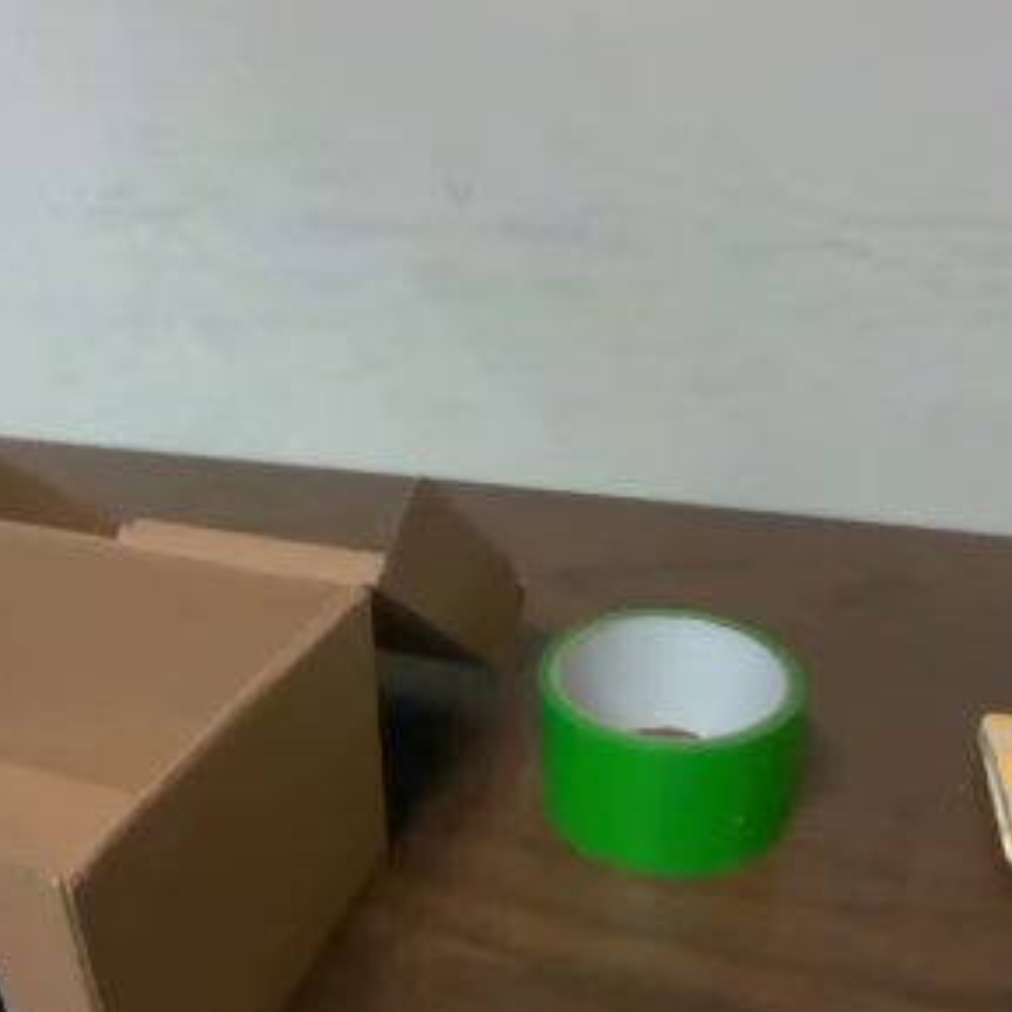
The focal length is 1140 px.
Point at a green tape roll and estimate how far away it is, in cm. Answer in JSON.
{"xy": [670, 688], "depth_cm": 42.0}
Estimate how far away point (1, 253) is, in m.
0.665
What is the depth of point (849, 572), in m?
0.547
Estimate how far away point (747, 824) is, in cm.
36.2
